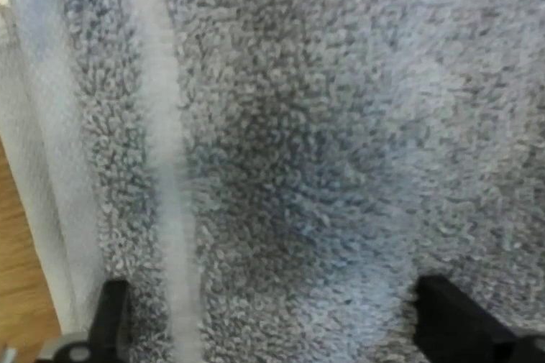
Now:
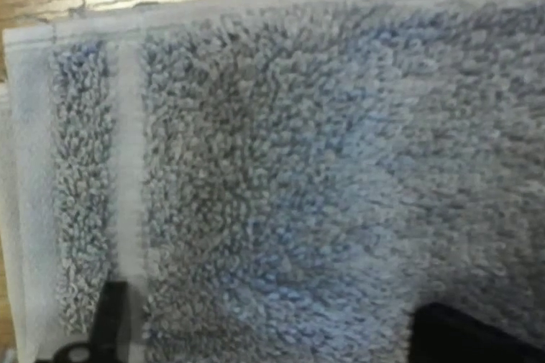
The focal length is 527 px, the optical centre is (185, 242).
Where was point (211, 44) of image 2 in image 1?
out of view
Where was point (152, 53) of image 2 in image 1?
out of view
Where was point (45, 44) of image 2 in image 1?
out of view
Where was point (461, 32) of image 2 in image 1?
out of view
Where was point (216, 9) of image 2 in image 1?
out of view
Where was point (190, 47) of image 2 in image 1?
out of view
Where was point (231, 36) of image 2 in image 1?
out of view
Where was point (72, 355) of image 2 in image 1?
on the gripper
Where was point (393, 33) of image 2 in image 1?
out of view
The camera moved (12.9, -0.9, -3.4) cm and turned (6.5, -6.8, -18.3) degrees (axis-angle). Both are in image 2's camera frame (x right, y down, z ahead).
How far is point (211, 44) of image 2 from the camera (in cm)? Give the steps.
Same point in image 1: out of view, so can't triangulate
Estimated depth ≈ 14.8 cm
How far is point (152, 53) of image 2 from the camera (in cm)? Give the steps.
Same point in image 1: out of view, so can't triangulate
Estimated depth ≈ 15.2 cm
